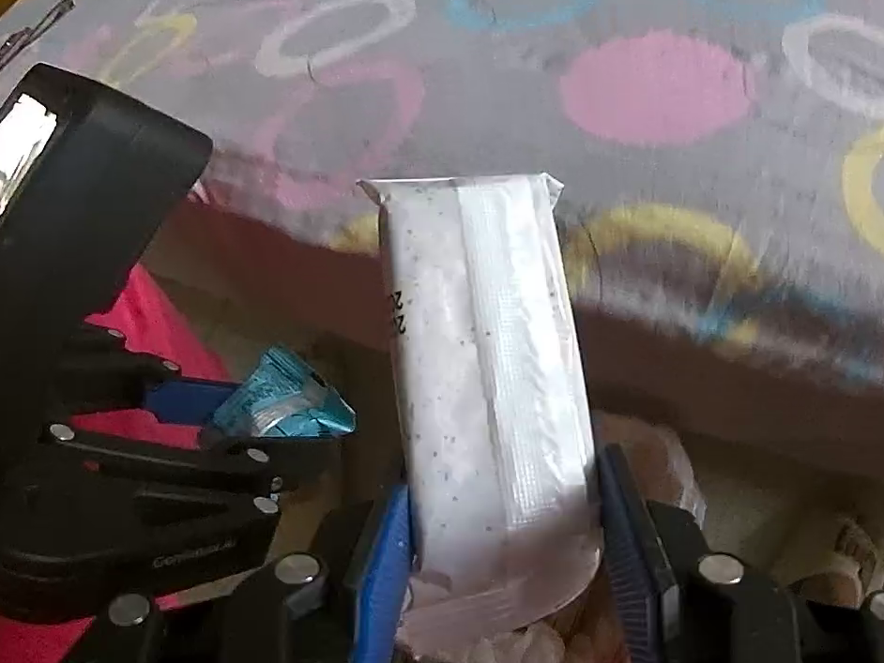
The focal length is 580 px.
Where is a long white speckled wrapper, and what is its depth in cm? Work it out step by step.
Position in the image: (494, 412)
Opposite edges: (401, 417), (587, 402)
Span in pixels = √((587 - 401)² + (417 - 402)²) = 187 px
Physical span ≈ 3.6 cm
Depth = focal length × physical span / span in pixels = 580 × 3.6 / 187 = 11.2 cm
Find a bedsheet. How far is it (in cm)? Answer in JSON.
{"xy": [879, 208], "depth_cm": 23.4}
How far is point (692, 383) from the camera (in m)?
0.33
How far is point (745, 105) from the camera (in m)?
0.27
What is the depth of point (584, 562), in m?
0.11
